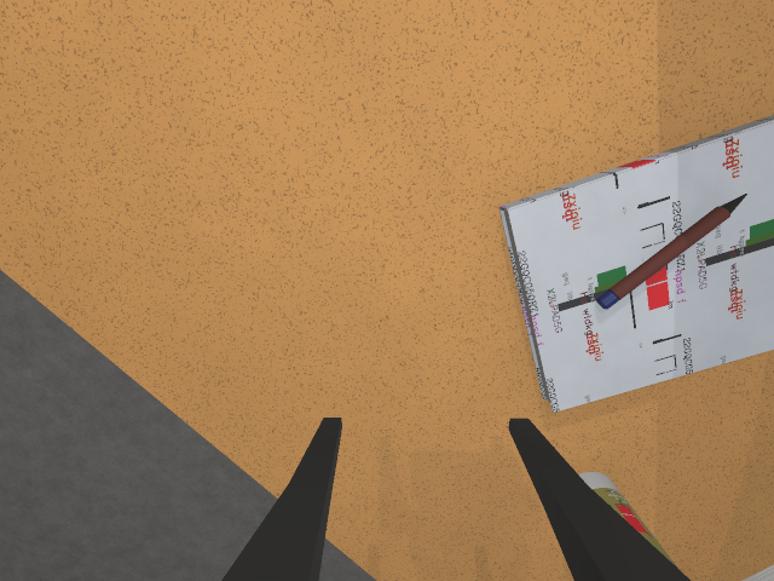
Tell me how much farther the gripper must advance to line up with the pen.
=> Approx. 0.08 m
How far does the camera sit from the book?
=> Approx. 0.21 m
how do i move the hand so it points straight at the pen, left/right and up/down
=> Right by 0.14 m / up by 0.05 m
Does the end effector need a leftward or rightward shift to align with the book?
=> Right
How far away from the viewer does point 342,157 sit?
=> Approx. 0.21 m
